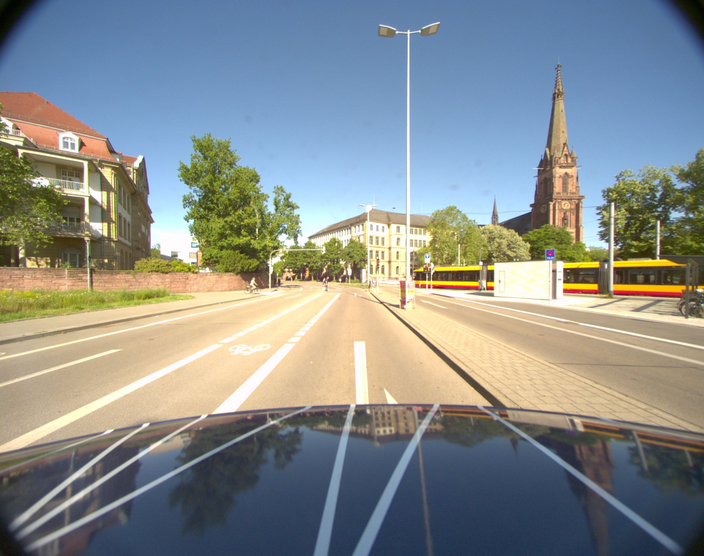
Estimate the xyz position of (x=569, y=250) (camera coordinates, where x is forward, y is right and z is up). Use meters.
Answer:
(73.57, 64.48, 8.95)

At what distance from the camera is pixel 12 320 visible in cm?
932

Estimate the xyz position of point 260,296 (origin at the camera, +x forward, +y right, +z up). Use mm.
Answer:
(24457, -9170, -1509)

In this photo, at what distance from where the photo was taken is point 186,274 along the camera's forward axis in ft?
84.0

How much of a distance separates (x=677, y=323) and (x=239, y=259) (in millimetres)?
34066

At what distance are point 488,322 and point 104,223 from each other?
41.0 metres

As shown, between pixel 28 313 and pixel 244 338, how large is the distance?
1117cm

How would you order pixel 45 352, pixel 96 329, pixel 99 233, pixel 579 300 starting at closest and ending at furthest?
pixel 45 352
pixel 96 329
pixel 579 300
pixel 99 233

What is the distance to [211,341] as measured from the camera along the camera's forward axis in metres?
7.01

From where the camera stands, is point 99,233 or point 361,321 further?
point 99,233

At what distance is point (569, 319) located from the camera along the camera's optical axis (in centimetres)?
1024

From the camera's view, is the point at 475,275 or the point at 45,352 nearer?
the point at 45,352

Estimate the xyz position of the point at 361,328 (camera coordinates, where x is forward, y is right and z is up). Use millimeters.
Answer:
(8187, 260, -1597)

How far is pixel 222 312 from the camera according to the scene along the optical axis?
43.5 ft

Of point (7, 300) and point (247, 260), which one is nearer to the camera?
point (7, 300)

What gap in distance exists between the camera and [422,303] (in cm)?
1590

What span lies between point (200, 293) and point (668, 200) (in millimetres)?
64675

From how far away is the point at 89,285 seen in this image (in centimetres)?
1995

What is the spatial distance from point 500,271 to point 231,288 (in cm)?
2893

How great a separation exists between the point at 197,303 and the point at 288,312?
8451 mm

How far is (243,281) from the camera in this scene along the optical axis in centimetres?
3240

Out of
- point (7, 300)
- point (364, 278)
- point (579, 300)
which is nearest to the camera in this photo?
point (7, 300)

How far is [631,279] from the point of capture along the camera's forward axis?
21.7 m
